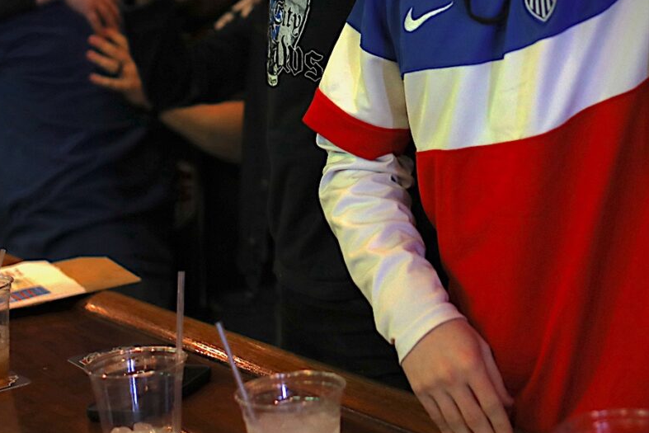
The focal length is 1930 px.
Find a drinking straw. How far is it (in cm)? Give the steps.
Location: (234, 370)
Opposite edges: (216, 322), (251, 418)
Span in the image = √((251 - 216)² + (418 - 322)²) = 102 px
Physical span ≈ 8.4 cm
Depth = focal length × physical span / span in the image = 1930 × 8.4 / 102 = 158.9 cm
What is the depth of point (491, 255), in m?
1.78
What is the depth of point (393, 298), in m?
1.80
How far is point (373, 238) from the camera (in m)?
1.85
